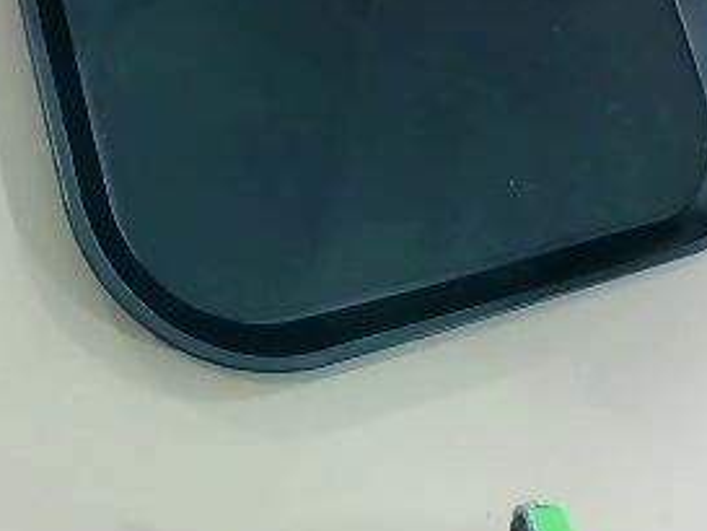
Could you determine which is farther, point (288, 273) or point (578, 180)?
point (578, 180)

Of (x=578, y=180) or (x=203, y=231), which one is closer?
(x=203, y=231)

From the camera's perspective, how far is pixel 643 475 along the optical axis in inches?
12.69

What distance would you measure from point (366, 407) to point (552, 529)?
16.3 cm

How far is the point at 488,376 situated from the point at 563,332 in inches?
1.35

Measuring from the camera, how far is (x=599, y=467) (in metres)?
0.315

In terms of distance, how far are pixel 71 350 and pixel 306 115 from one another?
100 millimetres

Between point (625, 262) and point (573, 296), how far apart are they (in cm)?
2.2

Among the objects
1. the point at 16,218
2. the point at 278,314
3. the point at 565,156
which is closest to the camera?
the point at 16,218

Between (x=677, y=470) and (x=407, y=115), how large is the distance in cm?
16.4

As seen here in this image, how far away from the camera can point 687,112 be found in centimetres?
35.2

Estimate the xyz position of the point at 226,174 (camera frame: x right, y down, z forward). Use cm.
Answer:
(-3.7, -2.6, 26.9)

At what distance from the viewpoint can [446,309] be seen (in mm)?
285

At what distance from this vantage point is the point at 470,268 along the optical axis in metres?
0.299

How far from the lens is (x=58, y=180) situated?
24.1cm

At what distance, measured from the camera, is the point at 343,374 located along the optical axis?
280 millimetres

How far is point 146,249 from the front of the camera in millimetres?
256

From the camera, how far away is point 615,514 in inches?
12.39

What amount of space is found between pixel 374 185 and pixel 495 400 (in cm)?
8.0

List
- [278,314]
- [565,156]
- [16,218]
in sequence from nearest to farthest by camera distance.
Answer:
[16,218] → [278,314] → [565,156]

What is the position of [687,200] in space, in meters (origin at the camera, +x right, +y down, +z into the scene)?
(0.129, -0.024, 0.346)

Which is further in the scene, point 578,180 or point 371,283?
point 578,180

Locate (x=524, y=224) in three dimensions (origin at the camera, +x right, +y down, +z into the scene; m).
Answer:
(0.058, -0.014, 0.310)
